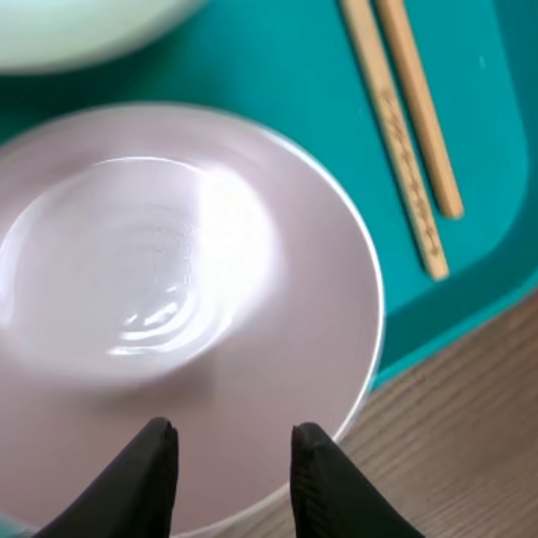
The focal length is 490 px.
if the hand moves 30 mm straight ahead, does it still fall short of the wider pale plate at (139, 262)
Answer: yep
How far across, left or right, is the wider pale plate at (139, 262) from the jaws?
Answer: 2.9 cm left
